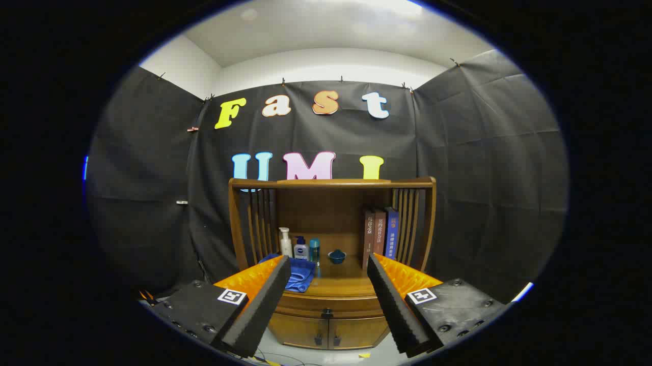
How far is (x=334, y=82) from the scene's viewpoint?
1.052 m

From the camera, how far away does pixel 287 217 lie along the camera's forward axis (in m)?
0.731

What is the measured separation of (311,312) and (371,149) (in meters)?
1.037

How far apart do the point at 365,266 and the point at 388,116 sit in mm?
1087

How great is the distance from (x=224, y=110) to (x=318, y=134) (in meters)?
0.888

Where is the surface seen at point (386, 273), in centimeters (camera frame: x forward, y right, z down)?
(10.3, 4.2, 7.1)

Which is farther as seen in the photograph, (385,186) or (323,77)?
(323,77)

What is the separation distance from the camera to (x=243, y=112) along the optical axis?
1043mm

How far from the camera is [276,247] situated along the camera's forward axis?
26.58 inches

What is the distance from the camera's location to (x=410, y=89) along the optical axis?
1035 millimetres

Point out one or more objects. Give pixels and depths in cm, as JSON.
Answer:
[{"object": "drawer", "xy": [326, 305], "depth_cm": 38.0}, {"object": "small bowl", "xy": [336, 256], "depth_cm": 61.1}, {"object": "counter", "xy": [340, 286], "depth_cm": 45.4}, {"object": "blue cloth", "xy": [300, 273], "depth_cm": 45.3}]

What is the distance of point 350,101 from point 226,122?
0.975m

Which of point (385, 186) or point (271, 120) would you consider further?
point (271, 120)

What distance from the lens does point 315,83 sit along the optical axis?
1054 millimetres

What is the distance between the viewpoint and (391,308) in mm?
66

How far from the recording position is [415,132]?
1021 millimetres

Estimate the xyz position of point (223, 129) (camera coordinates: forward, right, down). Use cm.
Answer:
(103.7, -83.4, -54.8)

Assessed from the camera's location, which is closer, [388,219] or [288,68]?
[388,219]
